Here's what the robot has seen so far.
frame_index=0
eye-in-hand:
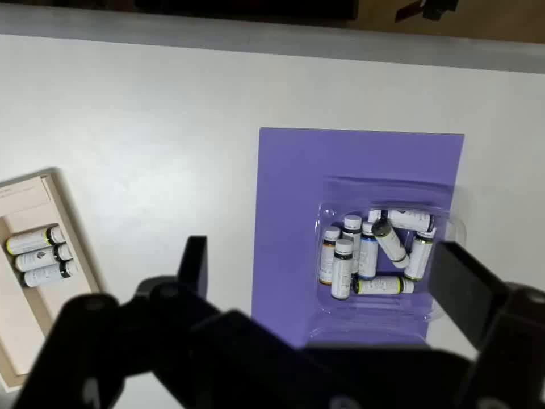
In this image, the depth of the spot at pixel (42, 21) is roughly 47.4 cm.
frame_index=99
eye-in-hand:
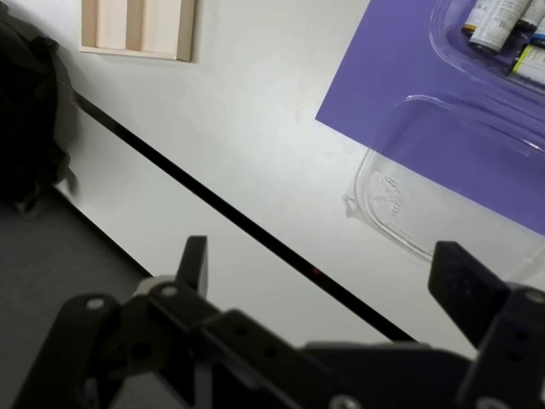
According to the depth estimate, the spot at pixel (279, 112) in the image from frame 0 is 52.3 cm from the camera.
